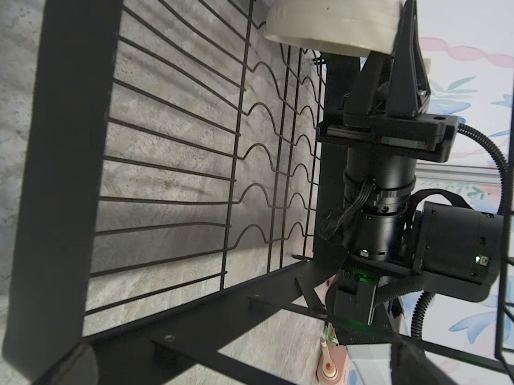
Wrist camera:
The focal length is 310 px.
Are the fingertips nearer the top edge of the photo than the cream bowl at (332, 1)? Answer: No.
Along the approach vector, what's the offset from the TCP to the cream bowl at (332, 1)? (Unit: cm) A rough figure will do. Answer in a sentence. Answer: Along the gripper's pointing direction, the cream bowl at (332, 1) lies ahead of the fingertips by 19 centimetres.
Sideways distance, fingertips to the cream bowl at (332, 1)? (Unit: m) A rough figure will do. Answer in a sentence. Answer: The off-center distance of the cream bowl at (332, 1) from the gripper centerline is 0.06 metres to the right.
